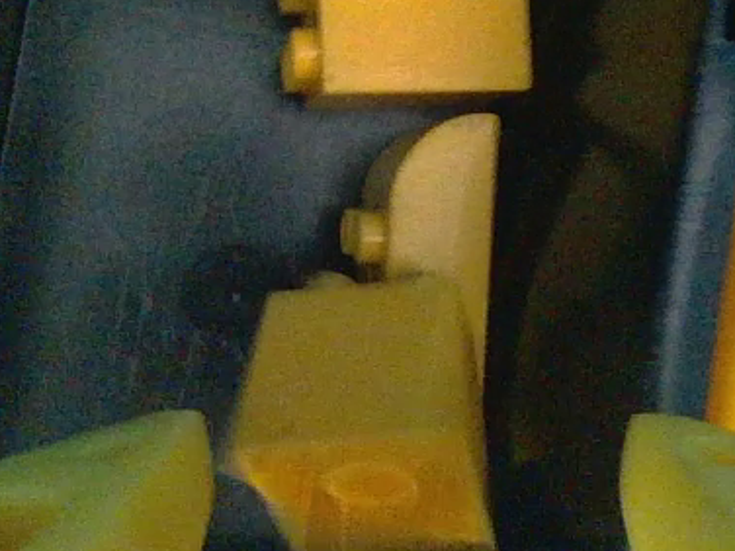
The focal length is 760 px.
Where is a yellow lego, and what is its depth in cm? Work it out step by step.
Pixel: (411, 6)
Endpoints: (280, 9), (526, 0)
Apparent size = sqrt((526 - 280)^2 + (9 - 0)^2) = 246 px
Real size ≈ 4.7 cm
Depth = focal length * real size / apparent size = 760 * 4.7 / 246 = 14.5 cm
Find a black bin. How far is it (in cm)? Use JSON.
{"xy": [55, 178], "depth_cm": 15.0}
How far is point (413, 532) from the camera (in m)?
0.118
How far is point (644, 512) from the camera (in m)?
0.085
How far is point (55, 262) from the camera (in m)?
0.150
